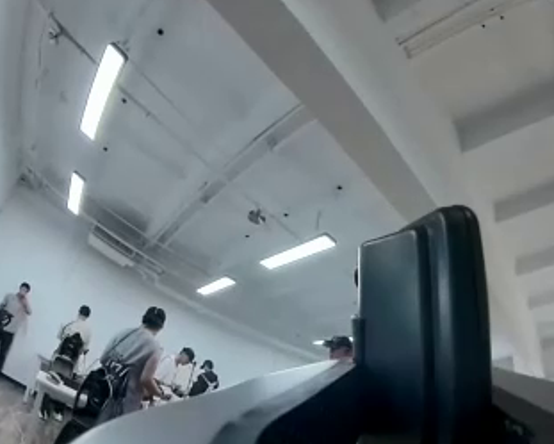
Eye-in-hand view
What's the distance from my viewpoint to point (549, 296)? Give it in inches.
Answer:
Approx. 134.8 in
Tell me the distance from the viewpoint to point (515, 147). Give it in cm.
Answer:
Approx. 213.4 cm
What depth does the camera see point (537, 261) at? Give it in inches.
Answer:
Approx. 120.7 in
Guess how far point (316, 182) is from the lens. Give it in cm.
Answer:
Approx. 346.2 cm
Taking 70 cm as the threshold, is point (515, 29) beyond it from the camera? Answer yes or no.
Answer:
Yes
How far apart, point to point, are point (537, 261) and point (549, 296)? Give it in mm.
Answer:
Approx. 1453 mm
